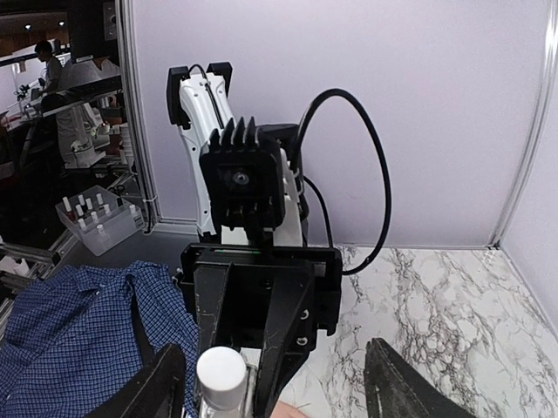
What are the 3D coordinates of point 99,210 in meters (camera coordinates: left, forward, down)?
(0.499, 0.776, 0.011)

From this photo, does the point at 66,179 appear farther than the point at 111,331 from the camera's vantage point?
Yes

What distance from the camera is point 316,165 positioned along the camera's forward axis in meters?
0.706

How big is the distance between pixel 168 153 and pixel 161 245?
23.3cm

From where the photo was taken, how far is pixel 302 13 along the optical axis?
53.6 cm

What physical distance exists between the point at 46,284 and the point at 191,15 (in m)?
0.697

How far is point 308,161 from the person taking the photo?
2.308 ft

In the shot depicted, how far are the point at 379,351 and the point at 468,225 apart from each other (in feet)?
2.819

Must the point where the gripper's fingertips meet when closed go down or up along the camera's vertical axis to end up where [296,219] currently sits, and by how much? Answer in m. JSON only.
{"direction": "up", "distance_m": 0.044}

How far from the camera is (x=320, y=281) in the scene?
0.180m

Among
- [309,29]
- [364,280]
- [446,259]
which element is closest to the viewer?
[309,29]

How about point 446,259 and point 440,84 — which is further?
point 446,259

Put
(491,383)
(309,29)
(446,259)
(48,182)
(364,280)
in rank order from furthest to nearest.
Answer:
(48,182)
(446,259)
(364,280)
(309,29)
(491,383)

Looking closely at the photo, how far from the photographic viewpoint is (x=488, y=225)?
742mm

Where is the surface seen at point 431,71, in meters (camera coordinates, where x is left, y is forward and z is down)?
(-0.359, 0.564, -0.303)

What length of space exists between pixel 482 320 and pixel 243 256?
604 mm

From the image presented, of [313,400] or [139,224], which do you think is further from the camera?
[139,224]

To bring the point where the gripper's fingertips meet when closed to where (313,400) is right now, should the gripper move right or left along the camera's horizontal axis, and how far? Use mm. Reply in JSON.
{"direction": "right", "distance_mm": 64}

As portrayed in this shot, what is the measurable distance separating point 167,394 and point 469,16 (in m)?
0.796

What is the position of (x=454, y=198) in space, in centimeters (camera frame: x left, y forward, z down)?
(-49.6, 71.2, -2.3)

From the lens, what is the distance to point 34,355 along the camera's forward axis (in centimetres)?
37.0

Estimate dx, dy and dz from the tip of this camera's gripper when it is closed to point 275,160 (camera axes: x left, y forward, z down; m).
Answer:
(0.000, 0.033, -0.071)

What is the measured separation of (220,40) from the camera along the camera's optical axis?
578mm

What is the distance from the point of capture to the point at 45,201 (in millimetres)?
2249

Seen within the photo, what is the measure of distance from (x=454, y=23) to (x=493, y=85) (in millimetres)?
183

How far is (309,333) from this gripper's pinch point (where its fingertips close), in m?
0.083

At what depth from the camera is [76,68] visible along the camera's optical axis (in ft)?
3.668
